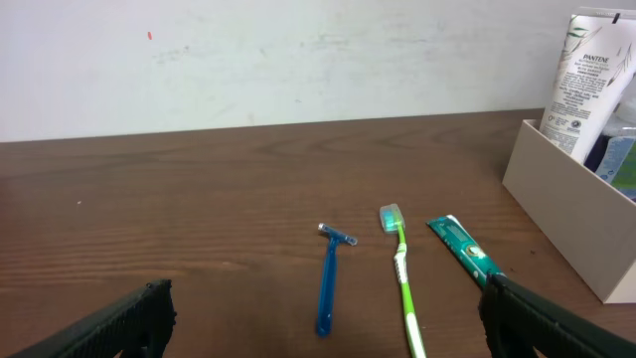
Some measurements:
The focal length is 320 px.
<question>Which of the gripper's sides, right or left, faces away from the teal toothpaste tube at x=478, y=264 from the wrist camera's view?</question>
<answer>left</answer>
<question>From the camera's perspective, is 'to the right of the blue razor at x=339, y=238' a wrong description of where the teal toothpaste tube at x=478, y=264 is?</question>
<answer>no</answer>
